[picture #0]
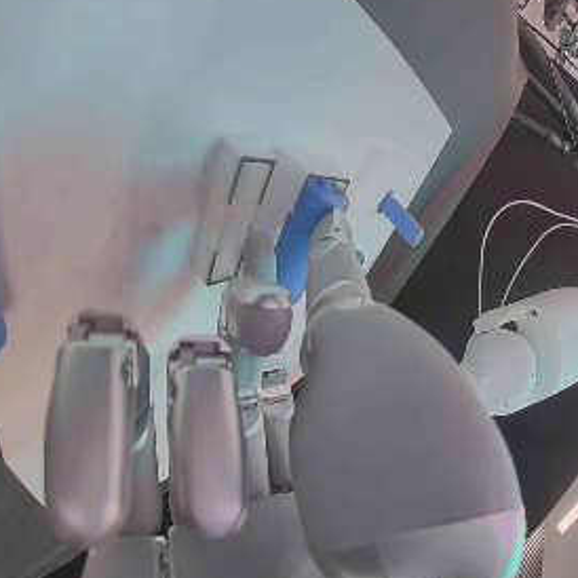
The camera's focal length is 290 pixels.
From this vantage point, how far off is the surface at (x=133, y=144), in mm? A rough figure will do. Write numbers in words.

Eighty-three millimetres

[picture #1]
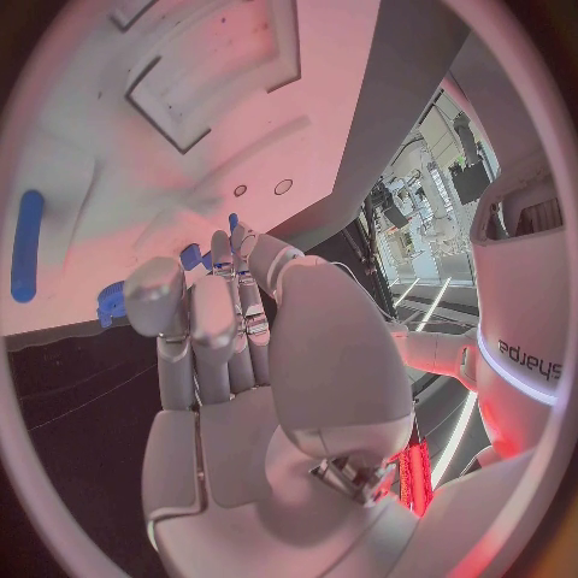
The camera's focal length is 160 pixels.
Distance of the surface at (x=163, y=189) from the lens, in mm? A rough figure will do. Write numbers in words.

Eighty-seven millimetres

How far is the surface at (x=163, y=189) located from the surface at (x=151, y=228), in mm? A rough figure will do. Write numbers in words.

Thirty-seven millimetres

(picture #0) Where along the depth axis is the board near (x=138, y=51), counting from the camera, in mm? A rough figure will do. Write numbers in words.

Sixty-seven millimetres

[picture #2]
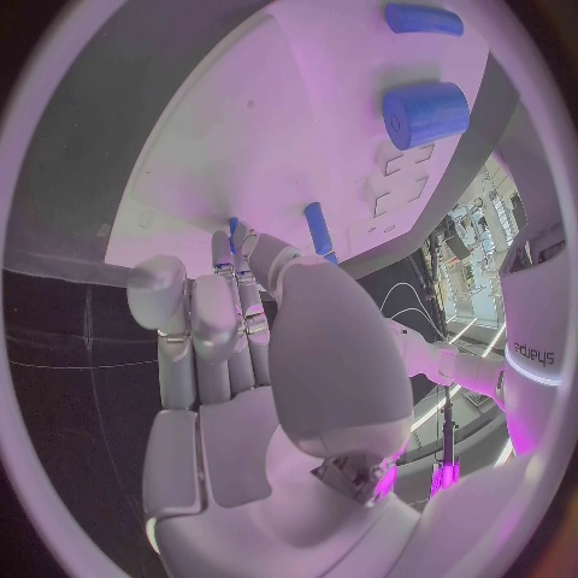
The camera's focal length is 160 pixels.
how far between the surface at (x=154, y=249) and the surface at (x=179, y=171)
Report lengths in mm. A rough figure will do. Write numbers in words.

Ninety-one millimetres

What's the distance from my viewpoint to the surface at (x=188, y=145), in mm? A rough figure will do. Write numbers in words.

Seventy-one millimetres

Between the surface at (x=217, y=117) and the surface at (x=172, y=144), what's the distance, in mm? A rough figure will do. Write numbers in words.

Twenty-eight millimetres

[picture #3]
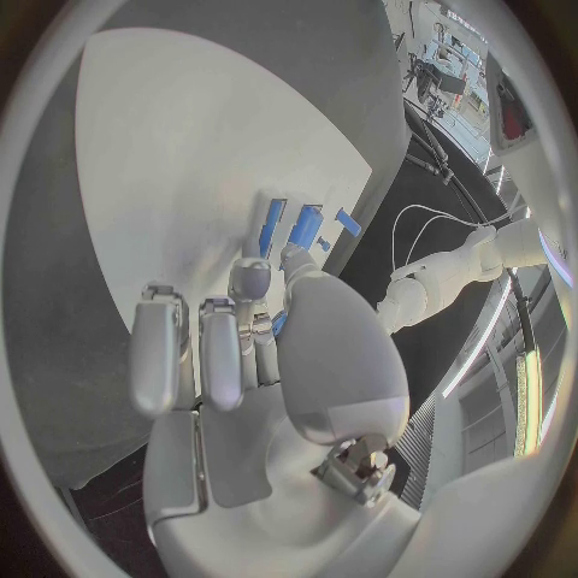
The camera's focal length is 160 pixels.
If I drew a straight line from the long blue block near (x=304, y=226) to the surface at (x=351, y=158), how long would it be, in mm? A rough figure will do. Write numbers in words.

One hundred thirty millimetres

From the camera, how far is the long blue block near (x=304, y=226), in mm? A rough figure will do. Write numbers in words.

One hundred forty-seven millimetres

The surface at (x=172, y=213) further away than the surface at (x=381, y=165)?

Nope

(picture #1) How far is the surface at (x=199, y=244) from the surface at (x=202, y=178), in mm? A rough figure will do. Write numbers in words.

Eighty-seven millimetres

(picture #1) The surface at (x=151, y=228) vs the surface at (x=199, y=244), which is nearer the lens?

The surface at (x=151, y=228)

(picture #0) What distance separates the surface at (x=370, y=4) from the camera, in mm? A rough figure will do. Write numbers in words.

One hundred eight millimetres

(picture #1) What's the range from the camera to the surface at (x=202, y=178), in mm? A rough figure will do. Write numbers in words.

One hundred one millimetres

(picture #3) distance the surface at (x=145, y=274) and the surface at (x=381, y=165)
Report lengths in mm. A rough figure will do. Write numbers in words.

Four hundred forty-eight millimetres

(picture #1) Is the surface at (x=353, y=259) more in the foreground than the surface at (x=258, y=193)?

Nope

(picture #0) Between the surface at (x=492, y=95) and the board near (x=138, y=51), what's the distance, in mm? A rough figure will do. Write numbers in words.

Four hundred forty-one millimetres

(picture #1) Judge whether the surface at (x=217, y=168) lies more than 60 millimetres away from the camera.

Yep

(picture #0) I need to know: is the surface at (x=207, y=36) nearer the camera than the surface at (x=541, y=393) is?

Yep

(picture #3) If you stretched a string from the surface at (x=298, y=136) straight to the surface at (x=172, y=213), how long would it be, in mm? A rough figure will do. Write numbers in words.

One hundred two millimetres

